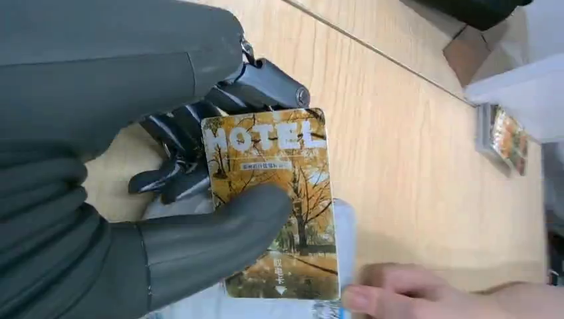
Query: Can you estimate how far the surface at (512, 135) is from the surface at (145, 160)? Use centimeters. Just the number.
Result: 37.6
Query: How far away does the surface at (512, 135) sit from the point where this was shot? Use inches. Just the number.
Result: 12.7
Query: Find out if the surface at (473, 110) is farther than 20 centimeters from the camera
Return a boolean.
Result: true
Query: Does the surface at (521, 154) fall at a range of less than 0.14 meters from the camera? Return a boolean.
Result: false
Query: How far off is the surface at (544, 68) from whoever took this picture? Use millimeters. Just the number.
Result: 252
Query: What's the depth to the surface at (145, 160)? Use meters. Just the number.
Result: 0.145
